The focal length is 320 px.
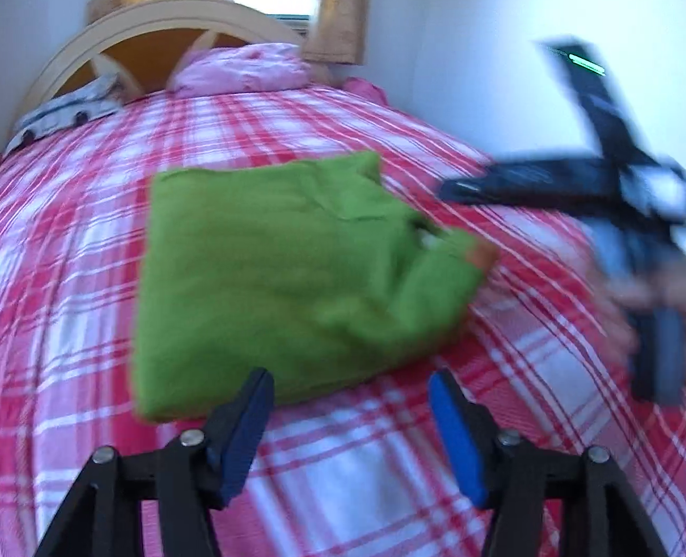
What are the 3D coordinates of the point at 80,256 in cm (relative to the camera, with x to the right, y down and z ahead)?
(-27.6, -2.7, 25.6)

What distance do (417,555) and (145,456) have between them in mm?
123

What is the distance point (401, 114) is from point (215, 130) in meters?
0.536

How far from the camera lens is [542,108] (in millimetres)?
1149

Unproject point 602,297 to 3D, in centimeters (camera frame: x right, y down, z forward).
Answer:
(15.8, 0.9, 15.0)

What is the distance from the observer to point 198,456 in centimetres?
6.6

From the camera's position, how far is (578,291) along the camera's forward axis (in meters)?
0.265

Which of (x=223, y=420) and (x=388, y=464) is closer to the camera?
(x=223, y=420)

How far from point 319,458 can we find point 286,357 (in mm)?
55

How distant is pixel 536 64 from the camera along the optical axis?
1.077m

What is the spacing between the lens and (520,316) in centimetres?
23.1

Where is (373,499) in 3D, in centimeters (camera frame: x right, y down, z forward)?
(1.4, 10.4, 12.6)

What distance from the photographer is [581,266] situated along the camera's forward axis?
11.92 inches

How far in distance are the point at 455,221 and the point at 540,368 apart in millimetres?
201

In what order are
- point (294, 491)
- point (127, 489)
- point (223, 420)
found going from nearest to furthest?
1. point (127, 489)
2. point (223, 420)
3. point (294, 491)

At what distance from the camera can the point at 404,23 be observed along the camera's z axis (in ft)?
4.997

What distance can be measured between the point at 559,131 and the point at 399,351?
1.520m

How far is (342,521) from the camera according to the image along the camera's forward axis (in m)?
0.117

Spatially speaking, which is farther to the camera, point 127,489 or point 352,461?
point 352,461

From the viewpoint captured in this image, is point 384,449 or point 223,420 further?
point 384,449

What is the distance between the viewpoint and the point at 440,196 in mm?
206

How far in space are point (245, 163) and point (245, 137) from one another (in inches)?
5.83

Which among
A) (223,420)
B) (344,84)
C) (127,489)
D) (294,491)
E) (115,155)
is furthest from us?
(344,84)
